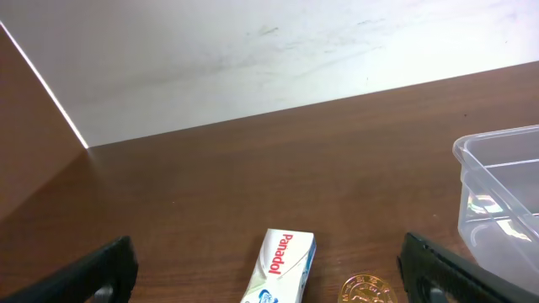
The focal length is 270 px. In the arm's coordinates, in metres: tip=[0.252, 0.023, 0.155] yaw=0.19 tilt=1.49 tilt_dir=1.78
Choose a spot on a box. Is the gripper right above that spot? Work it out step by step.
Box: pixel (280, 276)
Where the gripper would land: below the image
Error right in the image: about -0.021 m
Error up in the image: about 0.083 m
Image right, in the arm's axes = (cos(yaw), sin(yaw)) = (cos(0.19), sin(0.19)) = (0.982, 0.189)
Image up, in the arm's axes = (-sin(yaw), cos(yaw)) = (-0.189, 0.982)
Move = error right * image right + error up * image up = -0.021 * (0.982, 0.189) + 0.083 * (-0.189, 0.982) = (-0.036, 0.078) m
Goal = tip + move = (0.252, 0.023) + (-0.036, 0.078) = (0.216, 0.101) m
Distance to move = sqrt((-0.036)^2 + 0.078^2) = 0.086 m
Lined up (within 0.02 m)? 0.086 >= 0.02, so no
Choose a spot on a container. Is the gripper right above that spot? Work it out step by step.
Container: pixel (497, 155)
Where the gripper would land: below the image
Error right in the image: about 0.179 m
Error up in the image: about 0.133 m
Image right, in the arm's axes = (cos(yaw), sin(yaw)) = (cos(0.19), sin(0.19)) = (0.982, 0.189)
Image up, in the arm's axes = (-sin(yaw), cos(yaw)) = (-0.189, 0.982)
Move = error right * image right + error up * image up = 0.179 * (0.982, 0.189) + 0.133 * (-0.189, 0.982) = (0.151, 0.164) m
Goal = tip + move = (0.252, 0.023) + (0.151, 0.164) = (0.403, 0.187) m
Distance to move = sqrt(0.151^2 + 0.164^2) = 0.223 m
Lined up (within 0.02 m)? 0.223 >= 0.02, so no
